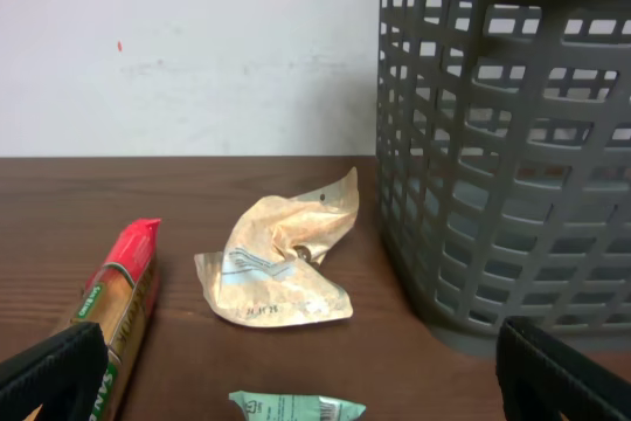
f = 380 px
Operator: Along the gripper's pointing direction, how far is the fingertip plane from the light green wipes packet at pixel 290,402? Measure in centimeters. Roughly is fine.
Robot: 8 centimeters
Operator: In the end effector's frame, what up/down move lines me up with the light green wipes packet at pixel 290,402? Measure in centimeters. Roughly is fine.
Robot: 13 centimeters down
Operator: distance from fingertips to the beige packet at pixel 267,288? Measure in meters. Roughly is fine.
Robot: 0.21 meters
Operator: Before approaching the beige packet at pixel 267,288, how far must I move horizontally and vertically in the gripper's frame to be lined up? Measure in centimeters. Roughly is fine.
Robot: 1 centimeter left, 12 centimeters down
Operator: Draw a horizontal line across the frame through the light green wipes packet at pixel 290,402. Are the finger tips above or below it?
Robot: above
